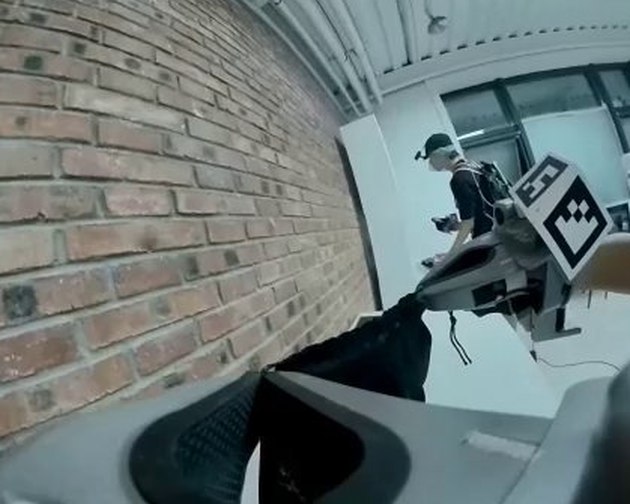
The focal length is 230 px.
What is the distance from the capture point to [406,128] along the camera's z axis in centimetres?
245.3

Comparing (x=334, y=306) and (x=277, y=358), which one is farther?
(x=334, y=306)

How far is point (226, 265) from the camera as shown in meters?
0.42

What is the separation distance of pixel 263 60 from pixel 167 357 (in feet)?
3.75

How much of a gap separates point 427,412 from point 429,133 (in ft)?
9.78

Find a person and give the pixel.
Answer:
(463, 191)

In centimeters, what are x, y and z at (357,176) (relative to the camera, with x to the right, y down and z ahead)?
(29.8, -51.3, 156.9)

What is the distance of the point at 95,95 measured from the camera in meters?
0.21

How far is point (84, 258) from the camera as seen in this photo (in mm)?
187

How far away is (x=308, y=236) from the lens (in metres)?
0.82

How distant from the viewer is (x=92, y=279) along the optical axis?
192 mm

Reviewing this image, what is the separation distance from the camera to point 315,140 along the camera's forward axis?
1.15 m

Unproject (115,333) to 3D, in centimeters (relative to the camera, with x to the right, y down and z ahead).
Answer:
(-24.8, 10.5, 20.6)

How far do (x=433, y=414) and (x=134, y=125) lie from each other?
47.3 centimetres

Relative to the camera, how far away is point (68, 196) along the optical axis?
0.17 m

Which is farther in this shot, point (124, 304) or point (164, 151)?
point (164, 151)

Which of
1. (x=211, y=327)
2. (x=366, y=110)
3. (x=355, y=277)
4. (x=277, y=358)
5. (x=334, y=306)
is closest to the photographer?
(x=211, y=327)

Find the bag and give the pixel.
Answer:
(373, 357)

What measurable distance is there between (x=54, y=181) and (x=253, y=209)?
41.4cm
